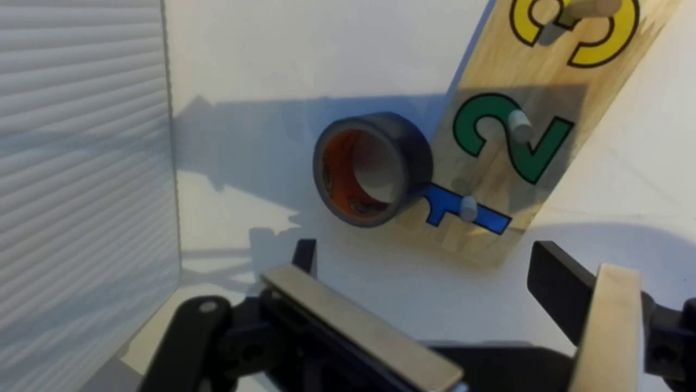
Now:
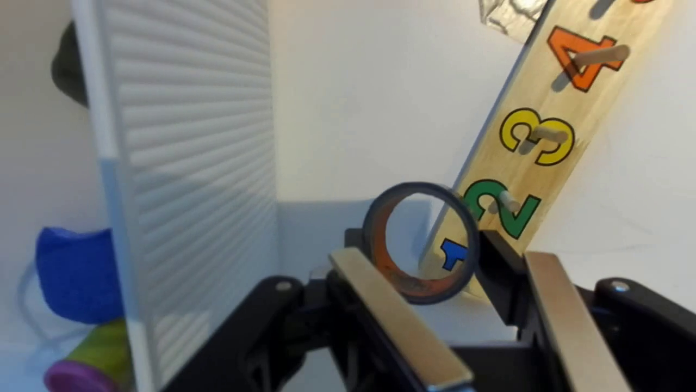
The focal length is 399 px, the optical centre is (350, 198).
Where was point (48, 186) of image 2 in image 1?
out of view
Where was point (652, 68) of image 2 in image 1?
out of view
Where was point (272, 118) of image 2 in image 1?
out of view
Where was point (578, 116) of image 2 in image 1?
out of view
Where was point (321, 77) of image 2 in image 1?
out of view
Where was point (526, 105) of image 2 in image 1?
out of view
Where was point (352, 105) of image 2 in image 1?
out of view
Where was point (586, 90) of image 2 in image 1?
out of view
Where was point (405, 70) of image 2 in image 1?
out of view
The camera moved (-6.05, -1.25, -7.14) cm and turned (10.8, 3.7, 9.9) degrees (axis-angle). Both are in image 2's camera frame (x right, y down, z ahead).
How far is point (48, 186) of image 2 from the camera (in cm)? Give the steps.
In image 1: out of view, so can't triangulate
Estimated depth ≈ 30.2 cm
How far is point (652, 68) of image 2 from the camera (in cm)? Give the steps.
In image 1: out of view, so can't triangulate
Estimated depth ≈ 21.8 cm
